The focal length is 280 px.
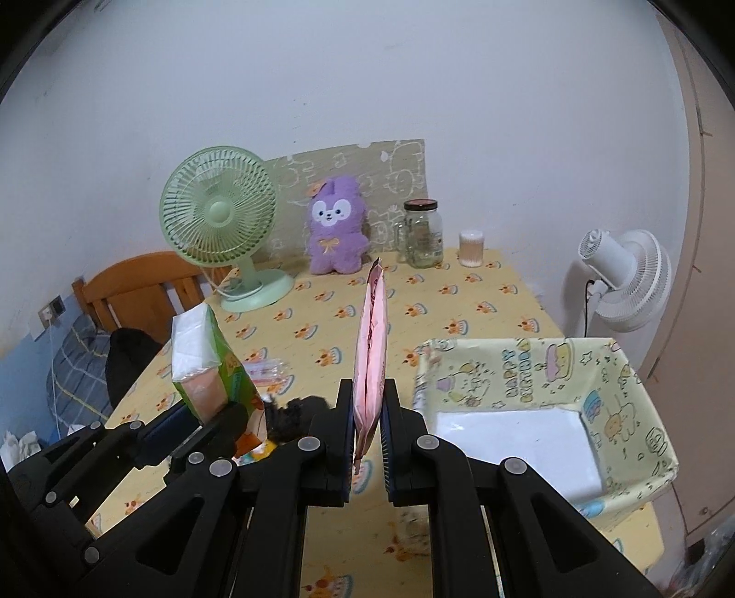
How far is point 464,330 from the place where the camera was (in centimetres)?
39.8

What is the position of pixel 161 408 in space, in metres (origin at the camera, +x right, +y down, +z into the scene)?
(-0.299, 0.135, 0.322)

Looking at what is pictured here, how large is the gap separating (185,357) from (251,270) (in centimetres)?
50.9

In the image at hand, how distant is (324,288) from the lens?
574 mm

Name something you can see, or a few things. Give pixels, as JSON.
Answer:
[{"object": "yellow fabric box", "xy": [616, 368]}]

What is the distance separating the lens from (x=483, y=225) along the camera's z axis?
65.1 centimetres

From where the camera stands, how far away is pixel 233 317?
52.4 centimetres

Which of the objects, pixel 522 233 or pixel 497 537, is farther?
pixel 522 233

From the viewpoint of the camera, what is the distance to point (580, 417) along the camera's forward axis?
224mm

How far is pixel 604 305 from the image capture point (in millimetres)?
544

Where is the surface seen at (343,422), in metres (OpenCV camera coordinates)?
(-0.007, 0.035, 0.090)

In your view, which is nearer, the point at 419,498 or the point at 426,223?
the point at 419,498

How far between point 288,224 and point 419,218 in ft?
1.111

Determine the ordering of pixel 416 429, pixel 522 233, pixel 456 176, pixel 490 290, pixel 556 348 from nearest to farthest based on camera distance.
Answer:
1. pixel 416 429
2. pixel 556 348
3. pixel 490 290
4. pixel 456 176
5. pixel 522 233

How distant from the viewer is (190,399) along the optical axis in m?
0.102

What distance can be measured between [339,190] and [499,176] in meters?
0.393

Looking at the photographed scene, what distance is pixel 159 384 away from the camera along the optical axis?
0.368 meters

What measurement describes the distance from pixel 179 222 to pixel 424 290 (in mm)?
456
